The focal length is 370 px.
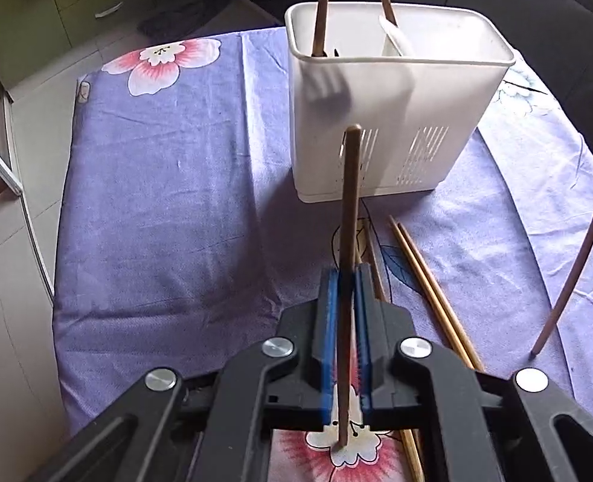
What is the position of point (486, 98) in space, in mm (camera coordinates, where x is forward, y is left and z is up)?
(210, -126, 92)

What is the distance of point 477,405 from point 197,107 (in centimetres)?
37.6

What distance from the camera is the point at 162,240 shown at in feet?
0.990

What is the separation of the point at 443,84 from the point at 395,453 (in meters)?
0.253

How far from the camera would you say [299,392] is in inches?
3.01

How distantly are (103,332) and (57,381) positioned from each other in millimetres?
921

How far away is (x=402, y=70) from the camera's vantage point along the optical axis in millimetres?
183

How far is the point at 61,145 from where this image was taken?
4.084ft

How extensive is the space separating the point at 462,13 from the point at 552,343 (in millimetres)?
282

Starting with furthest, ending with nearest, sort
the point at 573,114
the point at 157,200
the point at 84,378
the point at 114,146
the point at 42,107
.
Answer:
the point at 42,107 > the point at 573,114 > the point at 114,146 > the point at 157,200 > the point at 84,378

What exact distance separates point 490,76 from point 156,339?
0.980 ft

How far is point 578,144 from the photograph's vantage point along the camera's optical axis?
0.354m

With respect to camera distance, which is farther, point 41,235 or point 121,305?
point 41,235

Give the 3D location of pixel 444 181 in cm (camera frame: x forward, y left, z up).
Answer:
(33.0, -14.1, 5.5)

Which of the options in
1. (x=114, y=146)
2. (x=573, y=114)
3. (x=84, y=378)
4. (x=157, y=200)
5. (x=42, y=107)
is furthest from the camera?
(x=42, y=107)

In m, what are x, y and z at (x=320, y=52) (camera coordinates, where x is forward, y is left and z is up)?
(0.180, -0.011, 0.100)

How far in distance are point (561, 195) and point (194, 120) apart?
1.313 feet

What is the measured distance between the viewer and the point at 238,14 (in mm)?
1583

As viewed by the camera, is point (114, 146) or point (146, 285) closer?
point (146, 285)

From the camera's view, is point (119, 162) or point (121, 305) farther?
point (119, 162)

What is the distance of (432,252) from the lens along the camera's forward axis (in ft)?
0.980

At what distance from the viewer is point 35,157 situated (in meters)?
1.217

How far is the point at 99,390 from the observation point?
0.246m
